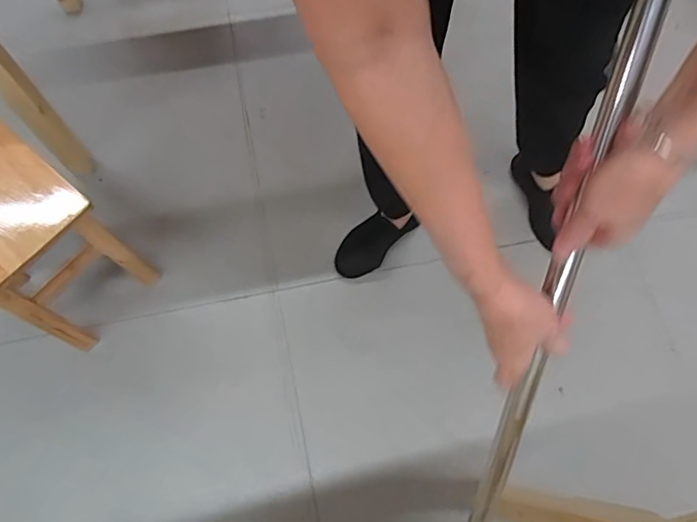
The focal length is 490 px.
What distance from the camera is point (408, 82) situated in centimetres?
36.2

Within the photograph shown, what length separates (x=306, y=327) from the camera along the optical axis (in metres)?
1.041

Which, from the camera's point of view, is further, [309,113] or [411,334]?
[309,113]

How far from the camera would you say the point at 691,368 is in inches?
50.25

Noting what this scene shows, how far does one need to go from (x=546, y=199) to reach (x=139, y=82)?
1.008 metres

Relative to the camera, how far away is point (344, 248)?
1.080 metres

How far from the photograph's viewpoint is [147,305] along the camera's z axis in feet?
3.348

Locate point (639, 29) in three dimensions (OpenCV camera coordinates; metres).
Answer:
(0.222, -0.176, 0.387)

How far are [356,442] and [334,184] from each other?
0.553m

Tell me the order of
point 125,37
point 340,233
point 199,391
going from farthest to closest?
point 125,37
point 340,233
point 199,391

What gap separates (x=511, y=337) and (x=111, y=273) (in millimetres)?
901

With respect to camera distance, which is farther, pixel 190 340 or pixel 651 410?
pixel 651 410

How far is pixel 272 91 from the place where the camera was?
121.2 centimetres

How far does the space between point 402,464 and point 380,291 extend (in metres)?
0.355

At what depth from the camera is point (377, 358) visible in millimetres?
1039

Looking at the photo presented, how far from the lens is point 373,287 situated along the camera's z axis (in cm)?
106.8

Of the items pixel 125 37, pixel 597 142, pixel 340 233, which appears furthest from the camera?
pixel 125 37

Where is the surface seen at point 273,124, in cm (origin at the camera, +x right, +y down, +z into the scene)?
(-17.8, -32.0, 118.2)

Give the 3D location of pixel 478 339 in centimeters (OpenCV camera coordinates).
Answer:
(26.7, 16.5, 101.0)

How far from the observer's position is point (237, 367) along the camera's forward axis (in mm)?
1004

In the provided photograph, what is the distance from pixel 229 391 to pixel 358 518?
1.152 ft

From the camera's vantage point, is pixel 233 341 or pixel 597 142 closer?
pixel 597 142

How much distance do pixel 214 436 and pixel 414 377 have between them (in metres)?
0.420
